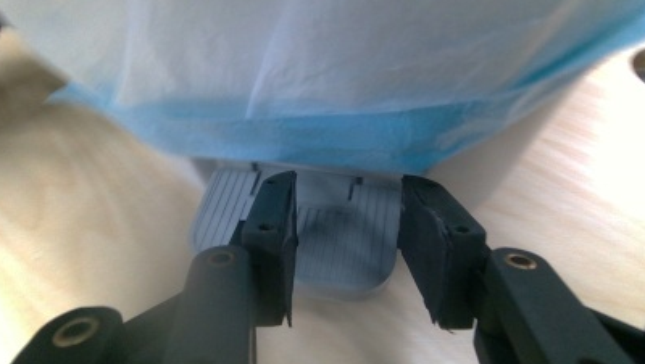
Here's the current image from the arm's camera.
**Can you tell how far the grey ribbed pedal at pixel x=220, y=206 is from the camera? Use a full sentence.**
Measured from the camera, the grey ribbed pedal at pixel x=220, y=206 is 13.3 centimeters away.

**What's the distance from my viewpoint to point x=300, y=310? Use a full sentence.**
The camera sees point x=300, y=310 at a depth of 12.6 centimeters.

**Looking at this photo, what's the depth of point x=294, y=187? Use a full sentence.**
Measured from the camera, point x=294, y=187 is 10.8 centimeters away.

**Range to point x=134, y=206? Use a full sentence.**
From the viewpoint of this photo, point x=134, y=206 is 15.7 centimeters away.

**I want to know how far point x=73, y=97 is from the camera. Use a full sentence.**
The scene depth at point x=73, y=97 is 20.0 centimeters.

